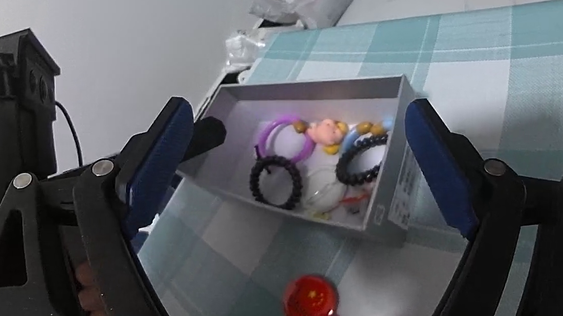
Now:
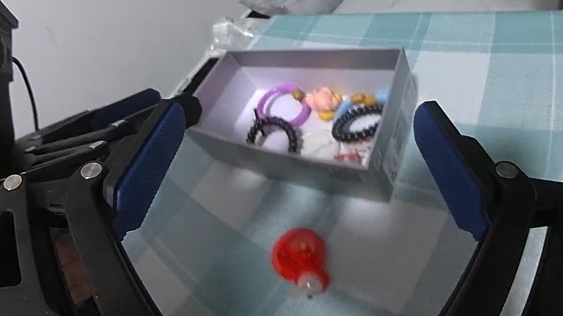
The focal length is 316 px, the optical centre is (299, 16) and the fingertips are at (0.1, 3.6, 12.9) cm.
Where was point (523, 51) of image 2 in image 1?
[547, 52]
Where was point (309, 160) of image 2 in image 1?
[313, 205]
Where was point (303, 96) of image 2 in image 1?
[306, 128]
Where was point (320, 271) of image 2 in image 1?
out of view
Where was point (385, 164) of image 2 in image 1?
[393, 210]
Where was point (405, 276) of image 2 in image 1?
out of view
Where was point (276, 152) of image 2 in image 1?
[280, 196]
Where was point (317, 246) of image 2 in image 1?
[328, 291]
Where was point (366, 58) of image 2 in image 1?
[367, 87]
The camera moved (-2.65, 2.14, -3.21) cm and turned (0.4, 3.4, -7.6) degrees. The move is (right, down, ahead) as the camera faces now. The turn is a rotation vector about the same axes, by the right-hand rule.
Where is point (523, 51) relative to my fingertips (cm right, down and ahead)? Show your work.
In image 1: (547, 52)
Lens distortion: too large to triangulate
Depth by eye ≈ 22.2 cm
Right of the camera ≈ 19.4 cm
Down from the camera ≈ 3.0 cm
From the fingertips = (right, down, depth) − fingertips = (19.4, 3.0, 22.2) − (0.1, 3.6, 12.9) = (19.3, -0.6, 9.3) cm
Between the fingers? no
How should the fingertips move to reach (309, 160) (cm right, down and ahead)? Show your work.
In image 1: (313, 205)
Lens distortion: too large to triangulate
Depth by eye ≈ 17.4 cm
Right of the camera ≈ 0.6 cm
Down from the camera ≈ 8.5 cm
From the fingertips = (right, down, depth) − fingertips = (0.6, 8.5, 17.4) − (0.1, 3.6, 12.9) = (0.5, 4.9, 4.5) cm
Between the fingers? no
